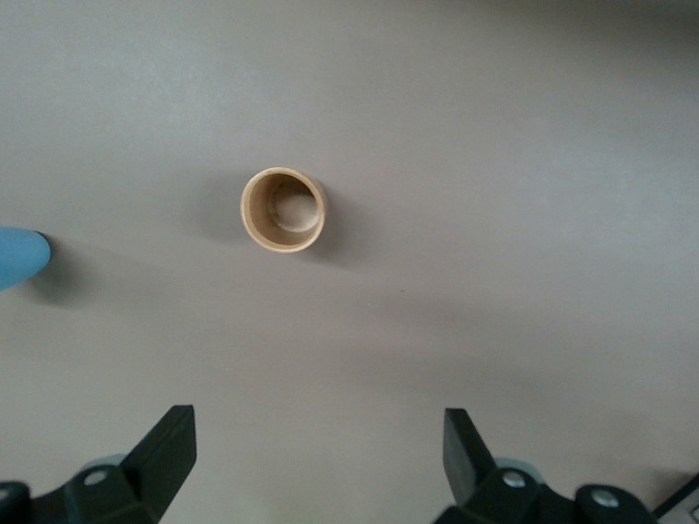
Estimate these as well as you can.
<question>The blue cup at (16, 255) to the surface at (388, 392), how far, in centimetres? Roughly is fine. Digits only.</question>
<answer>47</answer>
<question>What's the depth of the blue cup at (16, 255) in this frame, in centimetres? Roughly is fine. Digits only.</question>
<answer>47</answer>
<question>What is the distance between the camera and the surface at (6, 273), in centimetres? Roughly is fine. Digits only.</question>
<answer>45</answer>
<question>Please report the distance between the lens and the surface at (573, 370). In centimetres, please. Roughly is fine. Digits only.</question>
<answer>58</answer>
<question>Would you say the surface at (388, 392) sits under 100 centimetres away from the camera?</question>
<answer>yes</answer>
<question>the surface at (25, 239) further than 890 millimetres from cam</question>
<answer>no</answer>
